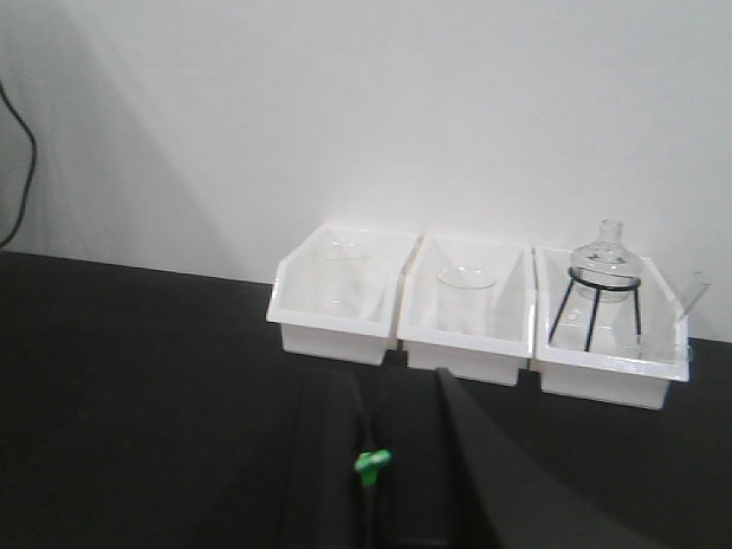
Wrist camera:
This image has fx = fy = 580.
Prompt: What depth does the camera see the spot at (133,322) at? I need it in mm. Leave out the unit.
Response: 821

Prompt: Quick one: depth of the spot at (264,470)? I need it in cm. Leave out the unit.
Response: 8.7

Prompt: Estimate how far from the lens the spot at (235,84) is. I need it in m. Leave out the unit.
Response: 0.862

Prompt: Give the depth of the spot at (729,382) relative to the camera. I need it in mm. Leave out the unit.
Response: 720

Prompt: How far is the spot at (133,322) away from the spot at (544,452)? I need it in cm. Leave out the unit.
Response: 56.4

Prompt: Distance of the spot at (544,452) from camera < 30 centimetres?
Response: no

